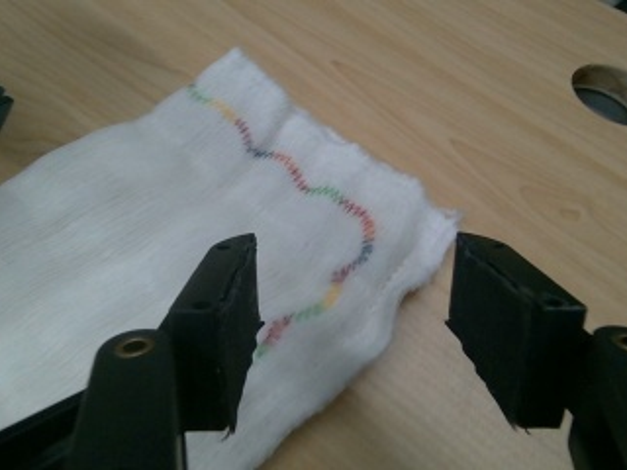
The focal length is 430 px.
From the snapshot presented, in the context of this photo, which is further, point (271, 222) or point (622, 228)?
point (622, 228)

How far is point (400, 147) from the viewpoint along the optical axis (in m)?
0.200

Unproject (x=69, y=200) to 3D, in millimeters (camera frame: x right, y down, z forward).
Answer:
(-95, -13, 167)

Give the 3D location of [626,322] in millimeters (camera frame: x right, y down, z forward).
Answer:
(122, 34, 163)

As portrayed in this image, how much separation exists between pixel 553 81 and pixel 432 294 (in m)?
0.157

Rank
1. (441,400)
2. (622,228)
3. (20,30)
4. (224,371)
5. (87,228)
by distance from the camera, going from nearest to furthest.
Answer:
1. (224,371)
2. (441,400)
3. (87,228)
4. (622,228)
5. (20,30)

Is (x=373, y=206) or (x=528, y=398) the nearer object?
(x=528, y=398)

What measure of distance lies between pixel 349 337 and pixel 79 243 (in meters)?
0.106

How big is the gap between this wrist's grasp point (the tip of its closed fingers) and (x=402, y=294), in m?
0.054

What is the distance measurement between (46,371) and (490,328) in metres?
0.135

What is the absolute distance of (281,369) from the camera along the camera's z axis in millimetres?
139

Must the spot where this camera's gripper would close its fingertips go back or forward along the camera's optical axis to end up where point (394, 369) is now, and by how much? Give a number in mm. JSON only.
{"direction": "forward", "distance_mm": 35}

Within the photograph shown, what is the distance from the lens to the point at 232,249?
0.086 metres

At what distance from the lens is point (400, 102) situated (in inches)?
8.46

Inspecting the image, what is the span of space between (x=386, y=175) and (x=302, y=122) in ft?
0.145

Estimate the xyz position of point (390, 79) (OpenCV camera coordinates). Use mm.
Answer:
(41, -82, 224)

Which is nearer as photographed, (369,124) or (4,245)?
(4,245)

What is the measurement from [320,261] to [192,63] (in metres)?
0.131

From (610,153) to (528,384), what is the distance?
0.192 meters

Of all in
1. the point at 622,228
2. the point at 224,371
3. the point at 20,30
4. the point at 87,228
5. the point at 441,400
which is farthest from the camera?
the point at 20,30

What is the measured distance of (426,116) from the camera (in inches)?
8.33

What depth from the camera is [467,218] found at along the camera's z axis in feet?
0.597

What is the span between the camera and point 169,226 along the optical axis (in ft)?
0.550

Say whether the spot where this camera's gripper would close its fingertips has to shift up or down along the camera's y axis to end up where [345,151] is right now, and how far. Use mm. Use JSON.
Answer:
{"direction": "up", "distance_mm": 42}

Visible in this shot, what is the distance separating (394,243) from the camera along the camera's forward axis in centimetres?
16.9

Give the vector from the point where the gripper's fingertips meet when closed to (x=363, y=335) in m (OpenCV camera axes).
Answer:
(0.007, 0.029, 0.036)

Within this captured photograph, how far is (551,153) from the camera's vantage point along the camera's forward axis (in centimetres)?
20.6
